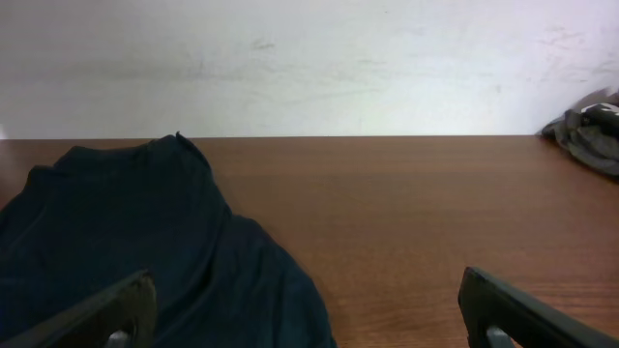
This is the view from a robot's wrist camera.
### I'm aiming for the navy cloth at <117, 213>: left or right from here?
Left.

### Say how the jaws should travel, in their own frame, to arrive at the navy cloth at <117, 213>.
Left 23.4 cm; down 13.6 cm; forward 24.7 cm.

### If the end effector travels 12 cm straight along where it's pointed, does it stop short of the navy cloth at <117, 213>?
Yes.

